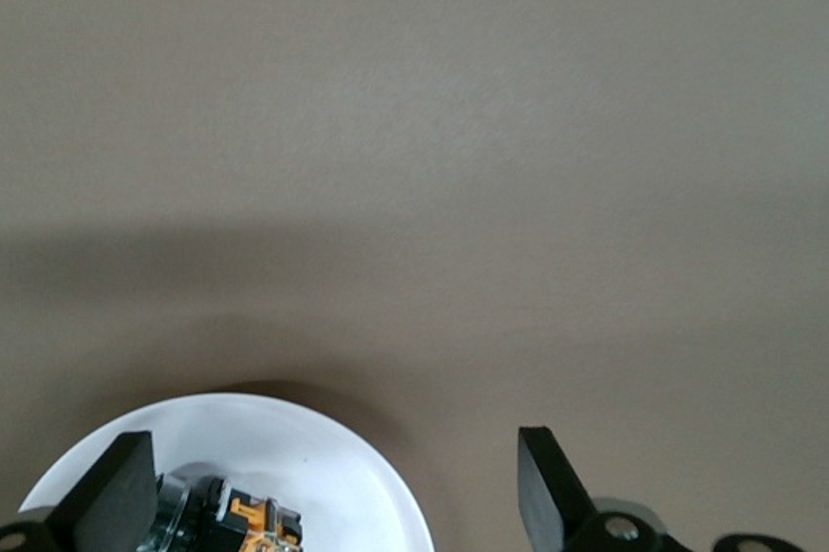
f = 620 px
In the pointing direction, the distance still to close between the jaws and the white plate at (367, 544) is 0.10 m.
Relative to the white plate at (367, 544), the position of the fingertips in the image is higher.
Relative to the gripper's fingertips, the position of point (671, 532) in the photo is lower.
